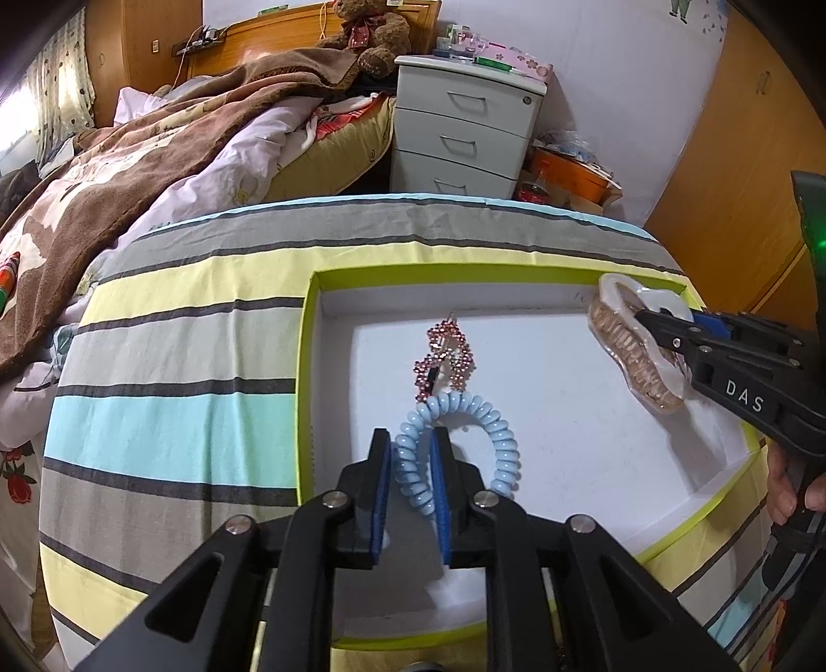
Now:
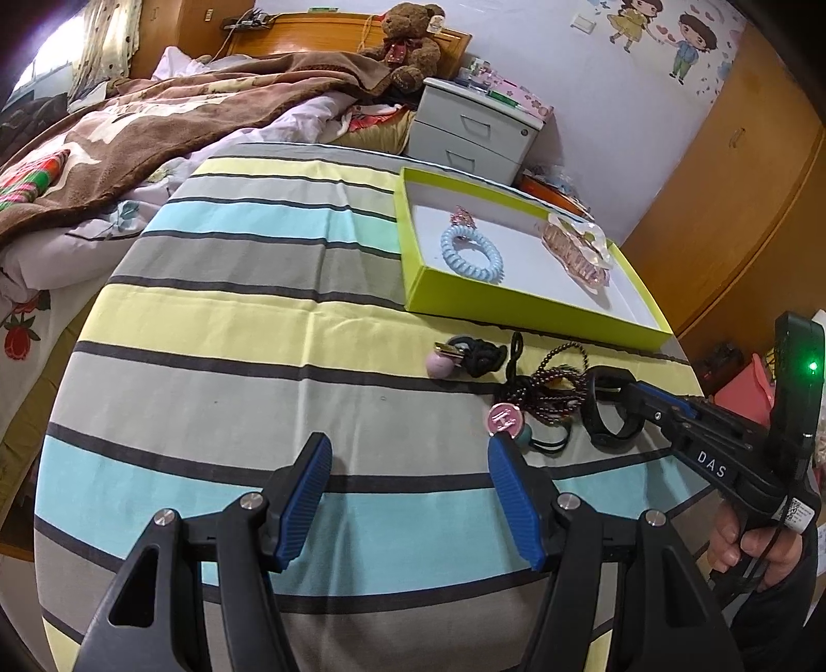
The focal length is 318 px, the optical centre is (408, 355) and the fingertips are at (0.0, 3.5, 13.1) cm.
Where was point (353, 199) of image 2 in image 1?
[250, 352]
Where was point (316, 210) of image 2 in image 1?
[194, 400]
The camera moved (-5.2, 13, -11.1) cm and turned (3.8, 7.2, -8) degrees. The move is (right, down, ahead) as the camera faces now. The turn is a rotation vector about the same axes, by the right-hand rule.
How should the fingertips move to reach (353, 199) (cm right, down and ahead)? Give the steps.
In image 1: (250, 352)
Lens distortion: significant, but it mostly cancels in the depth
With the camera's turn undone = (250, 352) rotated by (-3.8, -7.2, 8) degrees = (197, 347)
Disparity in x = 197 − 353 = -156 px
Pixels from centre = 197 − 408 = -211 px
Depth = (focal length × move right − pixels from centre × move ahead) ÷ disparity = (318 × (-5.2) − (-211) × (-11.1)) ÷ (-156) = (-1653.6 − 2342.1) ÷ (-156) = -3995.7 ÷ (-156) = 25.6 cm
Right of the camera ≈ -4.9 cm
Down from the camera ≈ -13.9 cm
From the fingertips = (right, down, depth) − fingertips = (-4.9, -13.9, 25.6) − (0.0, 3.5, 13.1) = (-4.9, -17.4, 12.5) cm
Would closing now pinch that exact spot? no
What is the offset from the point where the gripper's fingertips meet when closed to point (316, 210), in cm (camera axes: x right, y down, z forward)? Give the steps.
In image 1: (194, 400)
Lens distortion: too large to triangulate
Estimated depth ≈ 22.6 cm
Right of the camera ≈ -7.3 cm
Down from the camera ≈ -11.5 cm
From the fingertips = (right, down, depth) − fingertips = (-7.3, -11.5, 22.6) − (0.0, 3.5, 13.1) = (-7.3, -15.0, 9.5) cm
Would closing now pinch that exact spot? no
